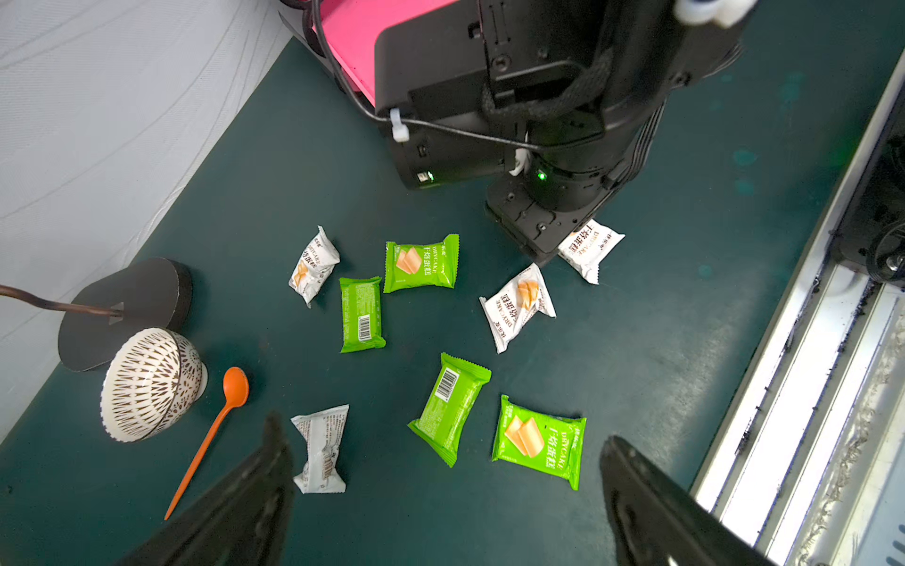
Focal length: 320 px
Please report the left/right offset of the green packet seen at (463,376) from the gripper. Measure in inches. Use a full sentence.
To line the gripper up with the green packet seen at (463,376), it needs to move 0.6 inches right.
Find the left/right offset of the white cookie packet seen at (589,244) relative to the tips of the gripper. Measure in inches. Use a full sentence.
To be in line with the white cookie packet seen at (589,244), the fingertips should slide 5.3 inches right.
gripper to the orange spoon seen at (234,380): go left or go right? Use a full sentence.
For alignment with the orange spoon seen at (234,380), the direction of travel is left.
